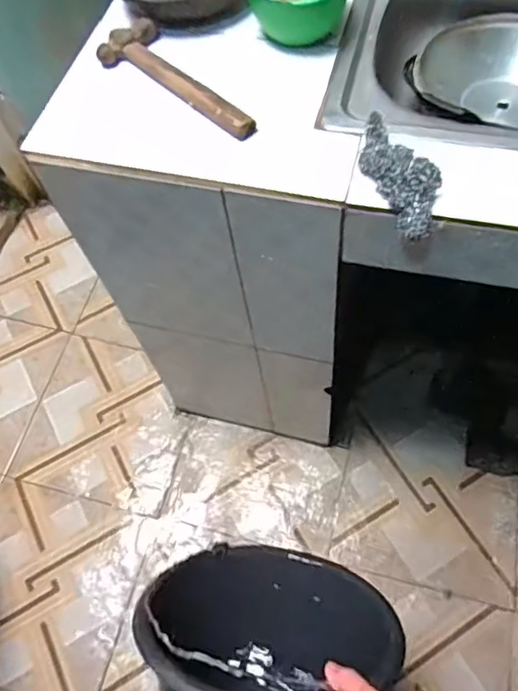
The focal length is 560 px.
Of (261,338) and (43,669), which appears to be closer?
(261,338)

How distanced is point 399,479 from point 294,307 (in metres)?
0.730

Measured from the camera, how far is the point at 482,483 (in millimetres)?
1313

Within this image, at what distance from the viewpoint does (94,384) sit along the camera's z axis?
1521 mm

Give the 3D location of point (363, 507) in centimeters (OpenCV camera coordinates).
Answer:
(24.7, 38.3, 134.4)

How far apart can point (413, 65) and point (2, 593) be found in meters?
1.328

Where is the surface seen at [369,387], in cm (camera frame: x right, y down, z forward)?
(28.8, 10.9, 147.3)

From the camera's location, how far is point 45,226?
172.1 centimetres

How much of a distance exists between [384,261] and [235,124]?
0.233m

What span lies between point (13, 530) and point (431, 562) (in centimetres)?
97.2

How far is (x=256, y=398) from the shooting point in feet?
4.146

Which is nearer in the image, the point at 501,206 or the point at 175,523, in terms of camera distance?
the point at 501,206

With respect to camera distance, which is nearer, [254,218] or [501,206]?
[501,206]

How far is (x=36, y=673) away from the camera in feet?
4.008

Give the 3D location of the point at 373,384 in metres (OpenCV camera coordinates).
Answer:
(0.298, 0.101, 1.472)

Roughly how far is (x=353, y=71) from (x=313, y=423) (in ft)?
2.508

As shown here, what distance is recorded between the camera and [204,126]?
67.0 cm

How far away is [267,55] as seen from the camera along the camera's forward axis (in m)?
0.717

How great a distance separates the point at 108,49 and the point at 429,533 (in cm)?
115.4

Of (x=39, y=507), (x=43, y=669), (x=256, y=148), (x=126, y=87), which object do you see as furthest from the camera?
(x=39, y=507)

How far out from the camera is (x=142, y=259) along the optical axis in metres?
0.853

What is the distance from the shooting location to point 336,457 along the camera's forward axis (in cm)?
138.6

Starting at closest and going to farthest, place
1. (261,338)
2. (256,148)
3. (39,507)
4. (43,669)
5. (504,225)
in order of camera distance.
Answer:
1. (504,225)
2. (256,148)
3. (261,338)
4. (43,669)
5. (39,507)
